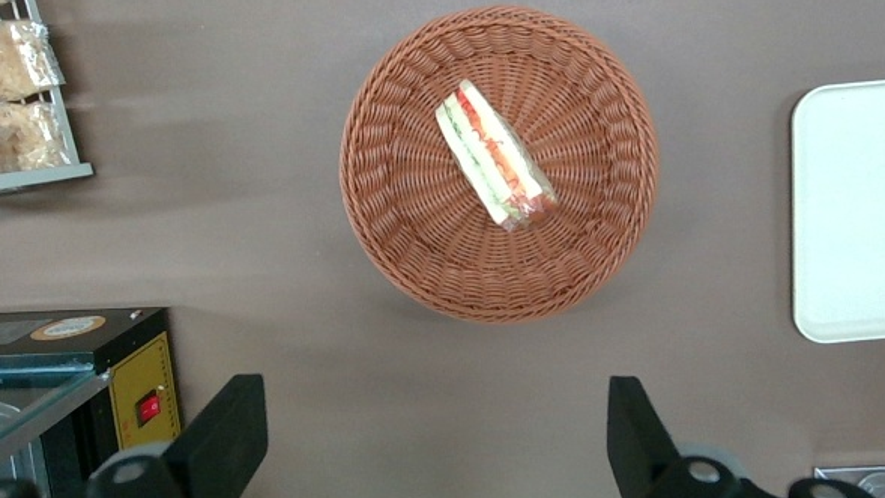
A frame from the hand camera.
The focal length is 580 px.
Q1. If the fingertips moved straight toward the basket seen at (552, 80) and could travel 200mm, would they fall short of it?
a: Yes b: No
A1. a

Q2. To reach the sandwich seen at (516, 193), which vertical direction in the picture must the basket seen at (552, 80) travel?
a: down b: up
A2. a

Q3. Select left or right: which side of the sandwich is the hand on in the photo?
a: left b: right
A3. a

